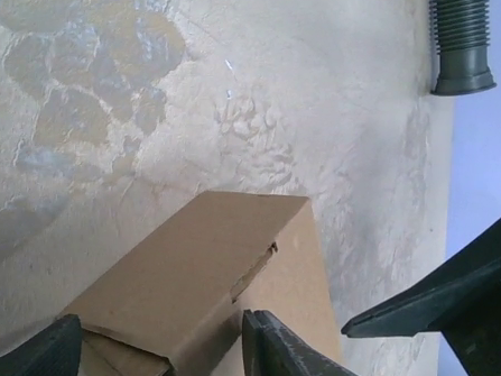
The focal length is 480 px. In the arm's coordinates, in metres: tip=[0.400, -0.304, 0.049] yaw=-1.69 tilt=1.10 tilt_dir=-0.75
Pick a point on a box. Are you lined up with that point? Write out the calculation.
Box: at (228, 259)
Where the gripper would land if lowered vertically: (168, 317)
Offset right in the image ~ 0.024 m
Offset up in the image ~ 0.016 m
Image right, in the arm's axes = (cos(yaw), sin(yaw)) = (cos(-1.69), sin(-1.69)) = (-0.119, -0.993)
Image up, in the arm's axes = (-sin(yaw), cos(yaw)) = (0.993, -0.119)
Move = offset right * image right + offset up * image up = 0.024 * (-0.119, -0.993) + 0.016 * (0.993, -0.119) = (0.013, -0.026) m
Target = tip + move = (0.400, -0.304) + (0.013, -0.026) = (0.413, -0.330) m
Length of the move = sqrt(0.013**2 + (-0.026)**2) = 0.029 m
Lined up (within 0.02 m)? 0.029 >= 0.02, so no
